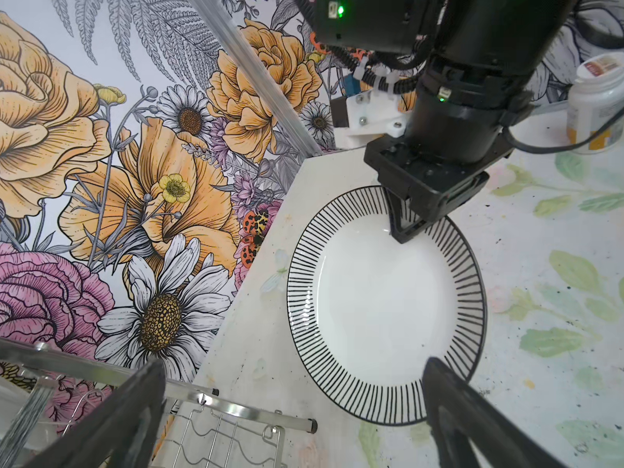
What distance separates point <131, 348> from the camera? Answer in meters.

0.481

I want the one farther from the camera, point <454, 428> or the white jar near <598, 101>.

white jar near <598, 101>

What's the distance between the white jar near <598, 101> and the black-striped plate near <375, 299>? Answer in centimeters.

33.4

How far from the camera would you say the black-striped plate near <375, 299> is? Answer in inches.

11.4

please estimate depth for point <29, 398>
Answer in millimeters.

156

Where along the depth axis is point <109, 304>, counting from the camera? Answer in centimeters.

45.2

